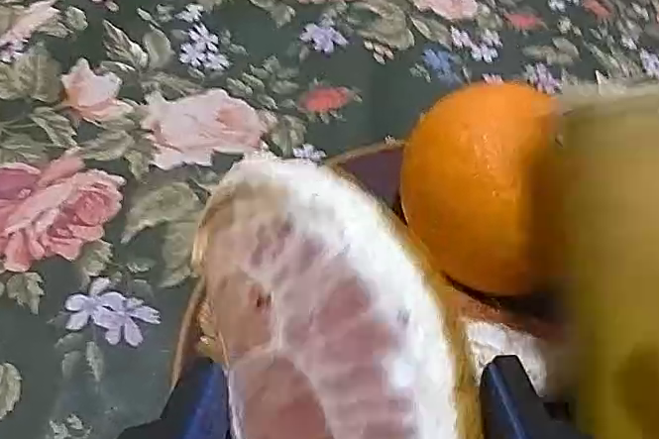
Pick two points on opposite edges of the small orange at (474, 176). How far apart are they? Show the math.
Actual span ≈ 6.0 cm
Opposite edges: (466, 286), (482, 82)
Apparent span = √((482 − 466)² + (286 − 82)²) = 205 px
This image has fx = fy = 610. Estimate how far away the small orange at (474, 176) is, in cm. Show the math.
Distance from the camera = focal length × actual span / apparent span = 610 × 6.0 / 205 = 17.9 cm
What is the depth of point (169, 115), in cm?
24.3
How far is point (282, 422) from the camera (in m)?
0.110
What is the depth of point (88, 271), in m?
0.177
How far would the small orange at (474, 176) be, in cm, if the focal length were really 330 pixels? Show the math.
Distance from the camera = focal length × actual span / apparent span = 330 × 6.0 / 205 = 9.7 cm
